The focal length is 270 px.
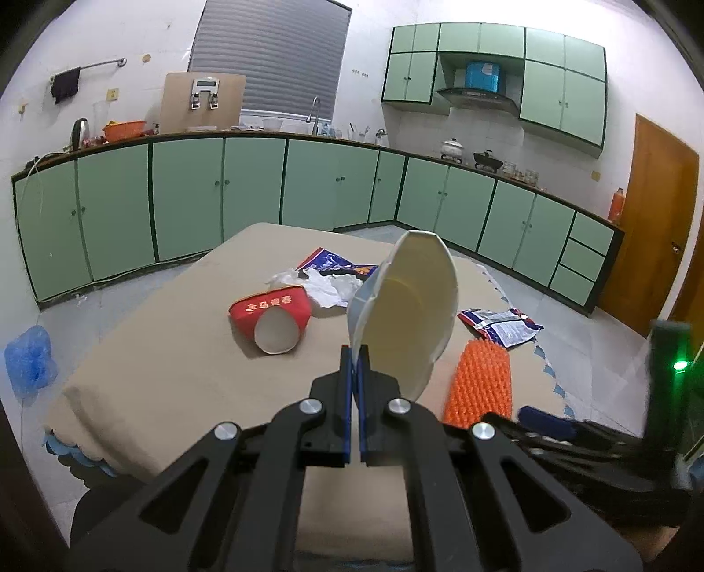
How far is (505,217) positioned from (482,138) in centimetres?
102.2

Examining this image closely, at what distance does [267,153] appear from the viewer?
1479mm

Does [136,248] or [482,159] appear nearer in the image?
[136,248]

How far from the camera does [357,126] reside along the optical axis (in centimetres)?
247.5

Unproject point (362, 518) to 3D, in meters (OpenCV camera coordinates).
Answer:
(0.006, 0.164, 0.141)

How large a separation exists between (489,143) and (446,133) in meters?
0.512

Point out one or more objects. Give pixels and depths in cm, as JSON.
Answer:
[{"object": "red paper cup", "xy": [271, 317], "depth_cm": 25.3}]

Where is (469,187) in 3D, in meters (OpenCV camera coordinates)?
(1.016, -0.888, 2.102)

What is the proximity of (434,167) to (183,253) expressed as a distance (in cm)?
218.8

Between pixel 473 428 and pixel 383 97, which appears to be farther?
pixel 383 97

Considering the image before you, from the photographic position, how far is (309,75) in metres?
1.828

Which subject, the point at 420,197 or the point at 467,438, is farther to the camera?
the point at 420,197

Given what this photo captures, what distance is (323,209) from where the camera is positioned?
201.8 centimetres

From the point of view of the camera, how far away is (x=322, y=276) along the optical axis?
39.5cm

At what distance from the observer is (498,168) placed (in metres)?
2.063

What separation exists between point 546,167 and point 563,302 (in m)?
1.288

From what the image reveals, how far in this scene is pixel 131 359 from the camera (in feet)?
0.701

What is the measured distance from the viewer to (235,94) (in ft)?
4.235
